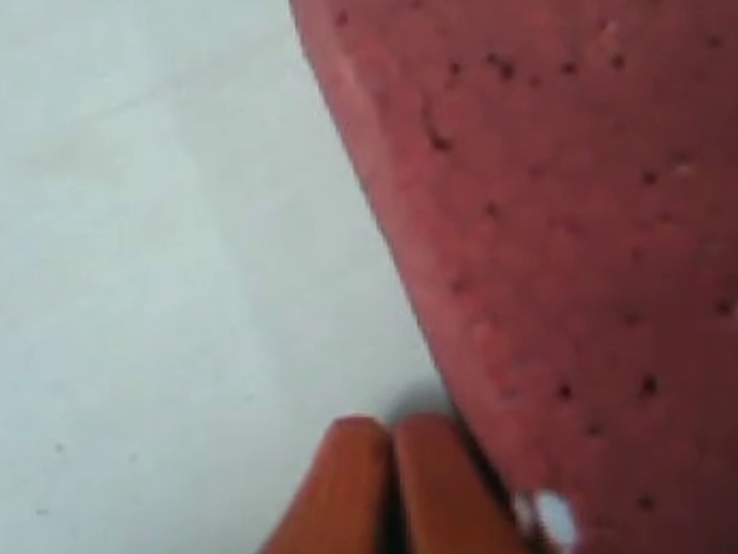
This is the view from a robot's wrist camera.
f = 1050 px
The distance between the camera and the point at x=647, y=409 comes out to 8.9 cm.
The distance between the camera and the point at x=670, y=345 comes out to 8.9 cm.
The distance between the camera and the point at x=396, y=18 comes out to 9.8 cm.
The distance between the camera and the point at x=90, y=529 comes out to 12.8 cm.
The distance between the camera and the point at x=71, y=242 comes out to 13.6 cm.
